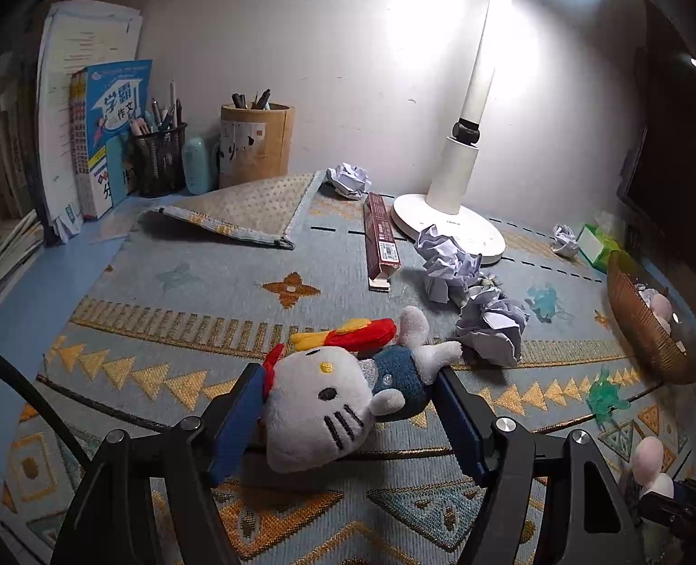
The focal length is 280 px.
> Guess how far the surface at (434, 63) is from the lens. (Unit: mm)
293mm
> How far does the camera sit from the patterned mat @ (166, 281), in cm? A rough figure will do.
20cm
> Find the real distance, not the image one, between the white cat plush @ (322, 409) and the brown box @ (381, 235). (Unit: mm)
204mm
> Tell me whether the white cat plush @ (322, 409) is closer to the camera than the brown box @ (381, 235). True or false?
True
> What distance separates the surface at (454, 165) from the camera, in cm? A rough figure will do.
32cm
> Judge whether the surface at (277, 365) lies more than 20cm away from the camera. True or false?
False
